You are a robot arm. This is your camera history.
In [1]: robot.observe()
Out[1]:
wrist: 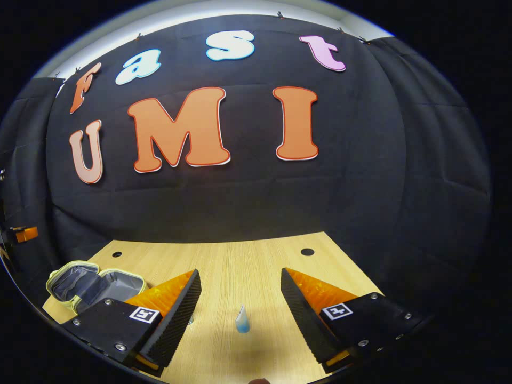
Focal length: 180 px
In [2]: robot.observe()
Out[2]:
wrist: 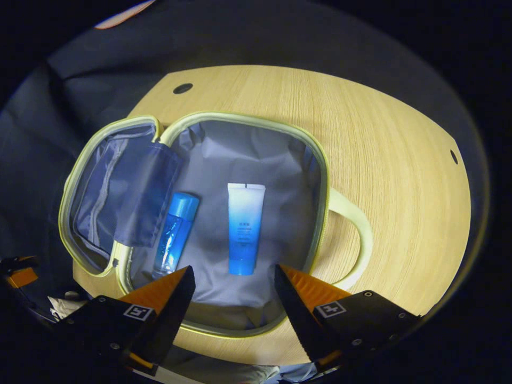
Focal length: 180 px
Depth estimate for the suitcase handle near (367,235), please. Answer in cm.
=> 14.2cm
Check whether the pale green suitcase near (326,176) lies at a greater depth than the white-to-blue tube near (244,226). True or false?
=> false
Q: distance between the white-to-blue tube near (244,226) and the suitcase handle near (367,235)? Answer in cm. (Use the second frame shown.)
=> 13.9cm
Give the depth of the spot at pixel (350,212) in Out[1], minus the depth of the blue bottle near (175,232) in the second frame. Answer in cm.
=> 48.2cm
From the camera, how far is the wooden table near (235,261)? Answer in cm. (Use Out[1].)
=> 56.0cm
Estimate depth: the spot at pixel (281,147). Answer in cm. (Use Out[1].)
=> 55.7cm
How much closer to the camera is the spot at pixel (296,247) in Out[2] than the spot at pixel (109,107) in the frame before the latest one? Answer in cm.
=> 21.9cm
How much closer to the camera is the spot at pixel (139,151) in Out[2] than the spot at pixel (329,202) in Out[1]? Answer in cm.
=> 41.9cm
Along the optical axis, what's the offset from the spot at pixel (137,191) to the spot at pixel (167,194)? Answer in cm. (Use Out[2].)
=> 4.4cm
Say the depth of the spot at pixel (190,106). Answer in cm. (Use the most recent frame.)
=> 32.5cm
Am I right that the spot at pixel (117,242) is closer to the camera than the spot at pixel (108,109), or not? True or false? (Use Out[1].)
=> false
